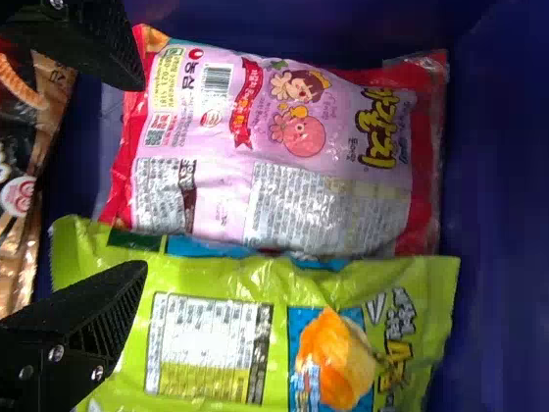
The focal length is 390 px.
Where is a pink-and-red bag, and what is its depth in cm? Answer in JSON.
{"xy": [298, 162], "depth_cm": 23.9}
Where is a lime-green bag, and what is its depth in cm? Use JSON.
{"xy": [310, 284], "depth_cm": 21.1}
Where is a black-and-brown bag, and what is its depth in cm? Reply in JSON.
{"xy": [5, 137], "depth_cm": 25.1}
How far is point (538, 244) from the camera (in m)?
0.177
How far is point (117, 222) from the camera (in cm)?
24.5
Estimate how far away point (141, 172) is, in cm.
23.9
